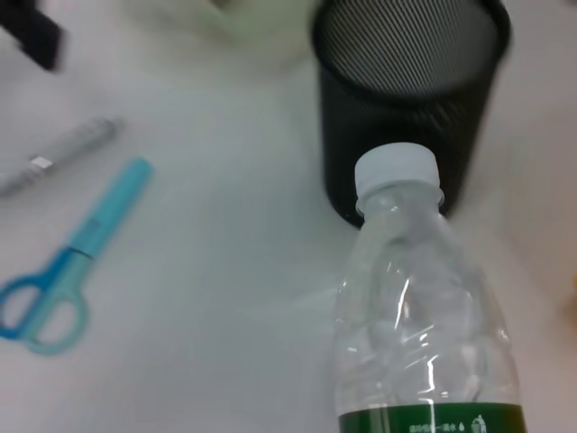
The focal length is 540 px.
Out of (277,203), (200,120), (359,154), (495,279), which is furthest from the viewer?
(200,120)

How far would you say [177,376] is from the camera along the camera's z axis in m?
0.265

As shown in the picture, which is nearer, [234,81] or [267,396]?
[267,396]

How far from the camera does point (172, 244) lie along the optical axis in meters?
0.305

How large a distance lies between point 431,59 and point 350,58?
4.0 centimetres

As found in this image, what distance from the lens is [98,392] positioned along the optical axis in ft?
0.862

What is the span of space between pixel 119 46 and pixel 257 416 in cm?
27.9

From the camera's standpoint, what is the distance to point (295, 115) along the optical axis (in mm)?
350

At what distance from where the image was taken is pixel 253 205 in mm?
315

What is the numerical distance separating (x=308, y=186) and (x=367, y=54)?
0.082 m

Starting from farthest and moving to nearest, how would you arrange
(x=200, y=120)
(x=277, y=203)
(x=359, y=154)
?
(x=200, y=120), (x=277, y=203), (x=359, y=154)

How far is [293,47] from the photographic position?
0.383 meters

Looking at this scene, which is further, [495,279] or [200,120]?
[200,120]

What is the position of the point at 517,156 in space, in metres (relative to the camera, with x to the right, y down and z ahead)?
(0.130, -0.036, 0.322)

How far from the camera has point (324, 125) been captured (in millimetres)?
264

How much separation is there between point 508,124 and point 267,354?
201 mm

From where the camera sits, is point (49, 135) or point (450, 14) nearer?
point (450, 14)

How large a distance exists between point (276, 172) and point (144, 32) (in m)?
0.163

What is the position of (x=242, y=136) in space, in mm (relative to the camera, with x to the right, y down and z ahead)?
(-33, -51, 343)

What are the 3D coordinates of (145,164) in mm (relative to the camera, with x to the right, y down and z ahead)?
(-90, -32, 331)

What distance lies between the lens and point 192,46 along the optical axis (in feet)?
1.279

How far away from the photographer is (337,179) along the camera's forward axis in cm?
28.3

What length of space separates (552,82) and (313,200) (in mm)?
174
